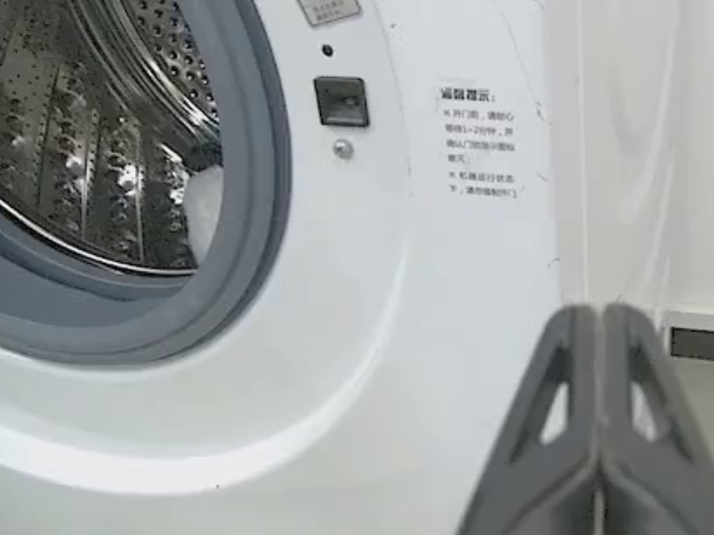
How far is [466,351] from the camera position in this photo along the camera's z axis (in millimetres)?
407

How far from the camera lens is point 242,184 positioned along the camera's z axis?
0.436 metres

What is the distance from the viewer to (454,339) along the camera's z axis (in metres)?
0.407

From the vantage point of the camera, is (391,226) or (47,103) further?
(47,103)

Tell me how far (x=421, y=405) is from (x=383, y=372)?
2.5 cm

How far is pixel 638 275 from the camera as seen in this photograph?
585 millimetres

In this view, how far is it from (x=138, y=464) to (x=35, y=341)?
96 millimetres

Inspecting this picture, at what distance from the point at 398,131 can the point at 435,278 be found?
0.222ft

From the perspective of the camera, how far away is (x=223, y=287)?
48.0cm

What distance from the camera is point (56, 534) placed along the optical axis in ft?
2.097

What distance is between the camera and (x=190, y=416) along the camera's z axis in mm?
547

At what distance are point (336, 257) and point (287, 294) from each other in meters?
0.042

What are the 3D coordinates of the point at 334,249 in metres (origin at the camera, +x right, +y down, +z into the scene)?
(-0.010, -0.009, 0.438)

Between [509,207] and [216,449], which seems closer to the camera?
[509,207]

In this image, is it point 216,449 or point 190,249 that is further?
point 190,249

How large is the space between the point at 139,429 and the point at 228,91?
0.252 m

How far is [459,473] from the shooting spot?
45.0 cm

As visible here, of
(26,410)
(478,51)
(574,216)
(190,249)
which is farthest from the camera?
(190,249)

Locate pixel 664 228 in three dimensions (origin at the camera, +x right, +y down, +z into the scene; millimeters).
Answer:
(290, -39, 782)

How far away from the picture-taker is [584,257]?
0.395 metres

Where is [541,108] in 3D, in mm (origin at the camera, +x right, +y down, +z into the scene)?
(71, -63, 333)

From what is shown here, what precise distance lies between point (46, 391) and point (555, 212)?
1.231 feet

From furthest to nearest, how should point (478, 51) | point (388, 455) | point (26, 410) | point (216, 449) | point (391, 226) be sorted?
point (26, 410) > point (216, 449) > point (388, 455) > point (391, 226) > point (478, 51)
